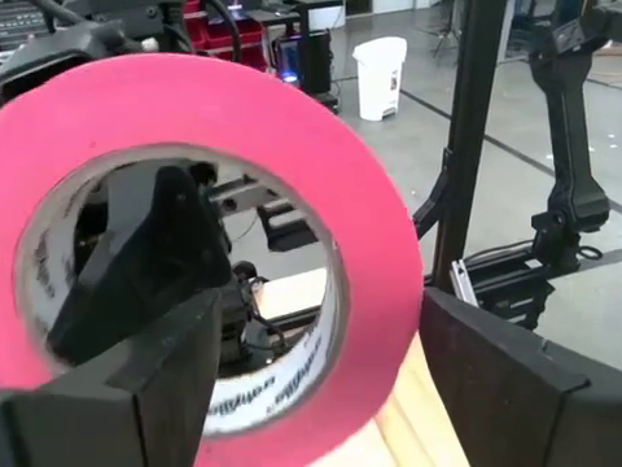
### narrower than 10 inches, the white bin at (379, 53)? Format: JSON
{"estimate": false}

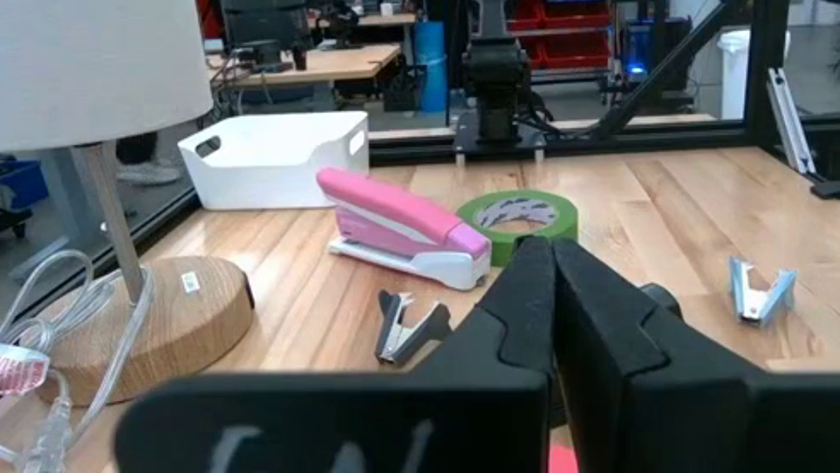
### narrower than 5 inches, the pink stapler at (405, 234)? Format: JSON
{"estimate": true}

